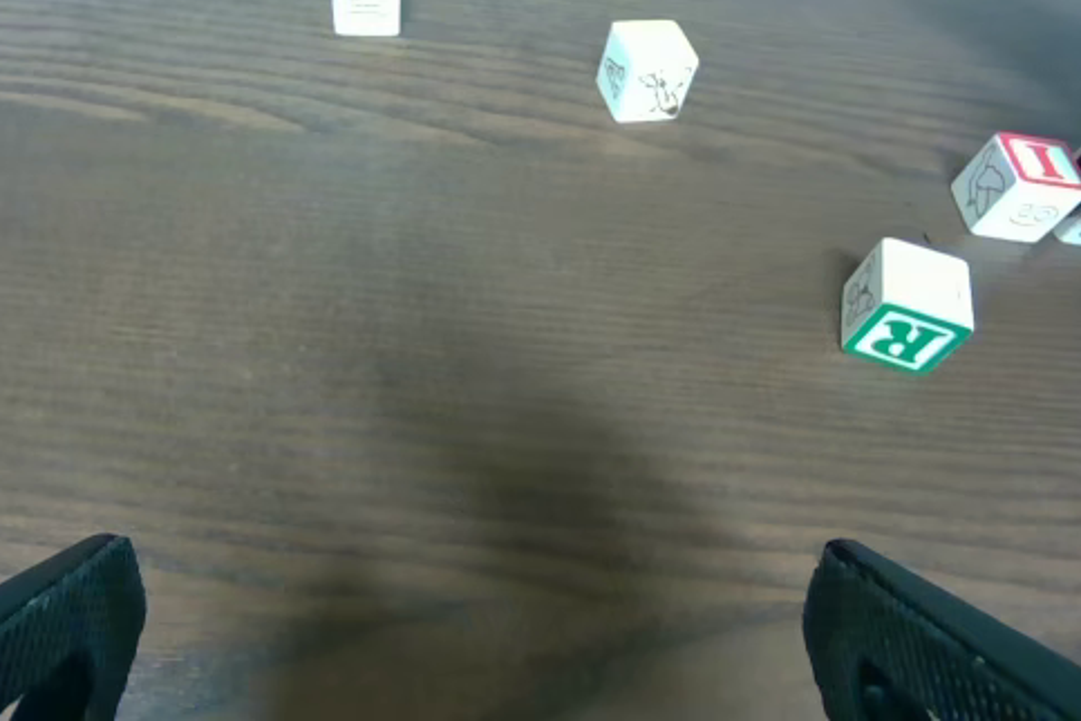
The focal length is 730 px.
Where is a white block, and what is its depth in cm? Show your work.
Location: (1017, 186)
Opposite edges: (983, 148), (1052, 227)
Span in pixels = sqrt((1052 - 983)^2 + (227 - 148)^2) = 105 px
Physical span ≈ 4.1 cm
Distance from the camera = focal length * physical span / span in pixels = 730 * 4.1 / 105 = 28.5 cm
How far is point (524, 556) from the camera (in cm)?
20.2
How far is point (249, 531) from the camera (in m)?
0.20
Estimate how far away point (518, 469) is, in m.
0.22
